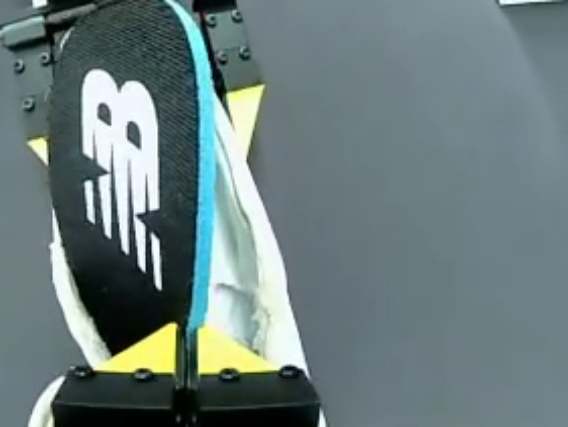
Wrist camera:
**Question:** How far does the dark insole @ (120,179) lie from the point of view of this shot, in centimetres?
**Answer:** 11.9 cm

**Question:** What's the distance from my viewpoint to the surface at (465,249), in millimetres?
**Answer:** 255 mm

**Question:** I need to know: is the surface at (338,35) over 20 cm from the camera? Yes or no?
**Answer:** yes

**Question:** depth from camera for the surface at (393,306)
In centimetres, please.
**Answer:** 24.0 cm

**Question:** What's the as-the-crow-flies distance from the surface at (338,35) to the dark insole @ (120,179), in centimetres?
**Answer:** 20.7 cm

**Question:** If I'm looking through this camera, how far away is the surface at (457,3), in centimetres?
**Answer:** 29.7 cm

